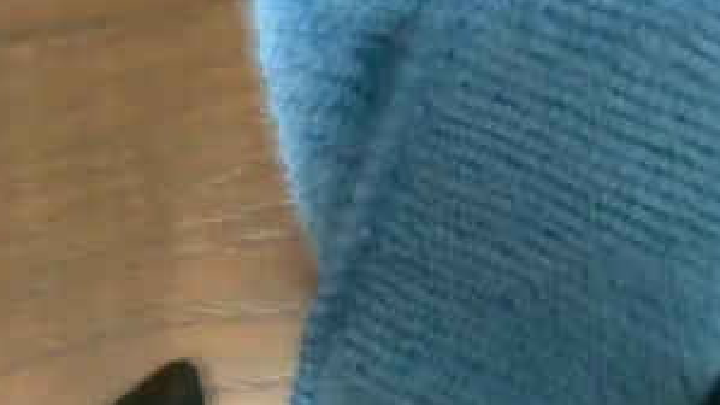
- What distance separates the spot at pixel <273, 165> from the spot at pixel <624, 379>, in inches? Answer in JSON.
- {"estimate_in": 2.4}
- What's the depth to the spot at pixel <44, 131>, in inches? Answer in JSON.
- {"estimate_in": 5.3}
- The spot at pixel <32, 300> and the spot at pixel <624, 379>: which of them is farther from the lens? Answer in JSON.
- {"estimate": "spot at pixel <32, 300>"}
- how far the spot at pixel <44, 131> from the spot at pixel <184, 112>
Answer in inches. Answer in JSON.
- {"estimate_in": 1.0}
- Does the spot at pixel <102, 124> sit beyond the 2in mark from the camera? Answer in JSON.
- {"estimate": true}
